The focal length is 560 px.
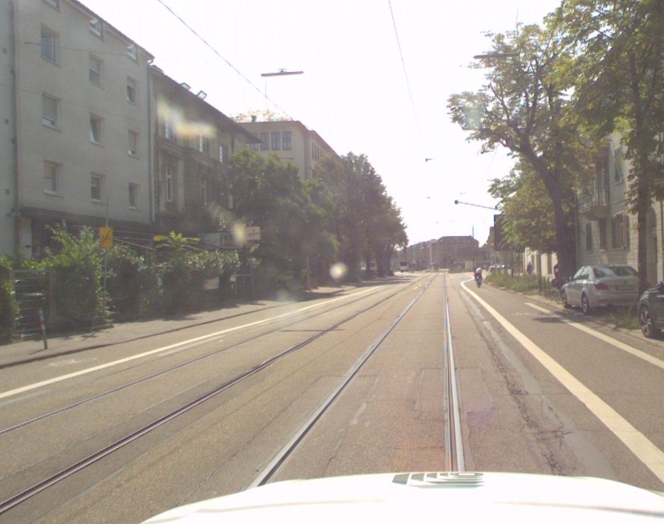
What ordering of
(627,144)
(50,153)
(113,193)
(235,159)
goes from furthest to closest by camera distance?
1. (235,159)
2. (113,193)
3. (50,153)
4. (627,144)

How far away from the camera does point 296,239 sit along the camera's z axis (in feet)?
123

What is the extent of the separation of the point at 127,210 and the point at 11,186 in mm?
8030

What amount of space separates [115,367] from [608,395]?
7.90 m

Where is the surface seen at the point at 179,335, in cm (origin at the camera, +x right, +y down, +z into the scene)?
(-391, 195, 1590)

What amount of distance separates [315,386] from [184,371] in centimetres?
269

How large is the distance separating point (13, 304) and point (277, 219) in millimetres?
22204

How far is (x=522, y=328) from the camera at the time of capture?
41.9 feet

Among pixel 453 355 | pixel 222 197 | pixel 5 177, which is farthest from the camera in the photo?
pixel 222 197

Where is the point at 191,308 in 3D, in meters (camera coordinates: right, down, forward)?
(-5.73, 1.98, 25.41)

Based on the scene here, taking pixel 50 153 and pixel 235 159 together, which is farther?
pixel 235 159

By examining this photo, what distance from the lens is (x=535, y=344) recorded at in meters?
10.3

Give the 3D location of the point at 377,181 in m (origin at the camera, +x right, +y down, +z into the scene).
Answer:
(5.79, -9.35, 65.64)

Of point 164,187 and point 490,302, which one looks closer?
point 490,302

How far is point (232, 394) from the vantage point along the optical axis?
283 inches

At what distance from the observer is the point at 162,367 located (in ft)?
32.4

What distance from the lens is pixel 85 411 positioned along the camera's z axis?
6859mm

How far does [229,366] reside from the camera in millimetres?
9416

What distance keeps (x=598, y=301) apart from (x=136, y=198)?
26.4m

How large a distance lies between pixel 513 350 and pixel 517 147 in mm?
12660

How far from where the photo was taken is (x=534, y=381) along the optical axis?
6866mm

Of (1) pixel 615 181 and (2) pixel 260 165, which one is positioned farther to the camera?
(2) pixel 260 165

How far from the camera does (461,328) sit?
517 inches
